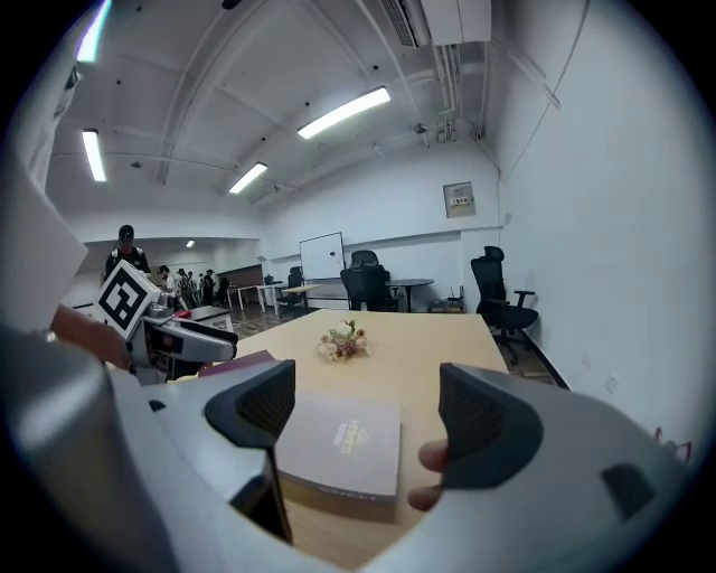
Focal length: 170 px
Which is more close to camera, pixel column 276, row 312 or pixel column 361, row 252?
pixel column 361, row 252
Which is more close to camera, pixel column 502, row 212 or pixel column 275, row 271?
pixel column 502, row 212
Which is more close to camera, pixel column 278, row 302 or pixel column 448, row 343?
pixel column 448, row 343
